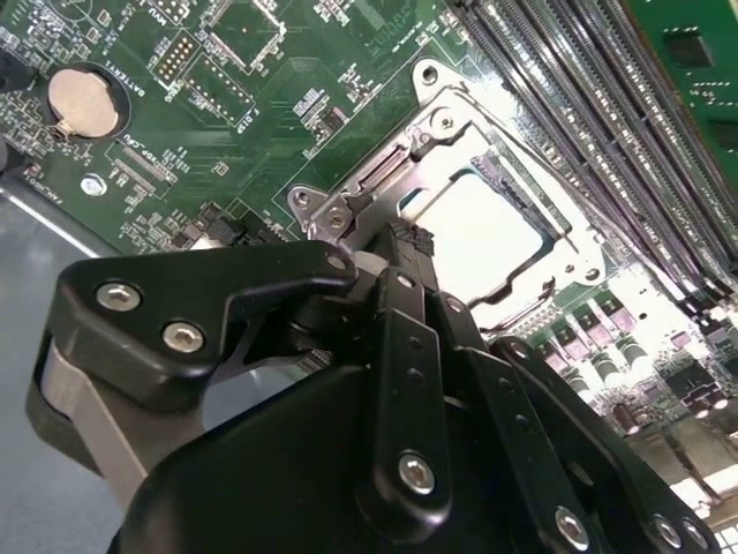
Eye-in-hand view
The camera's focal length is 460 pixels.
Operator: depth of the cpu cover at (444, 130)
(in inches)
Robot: 5.4 inches
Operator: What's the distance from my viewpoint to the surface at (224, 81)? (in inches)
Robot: 5.4 inches
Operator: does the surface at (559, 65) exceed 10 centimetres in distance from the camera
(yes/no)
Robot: yes
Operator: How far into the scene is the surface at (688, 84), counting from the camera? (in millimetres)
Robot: 126 millimetres
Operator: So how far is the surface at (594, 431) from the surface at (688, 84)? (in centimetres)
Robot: 10.0 centimetres
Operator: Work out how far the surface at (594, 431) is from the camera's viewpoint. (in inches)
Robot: 3.8 inches
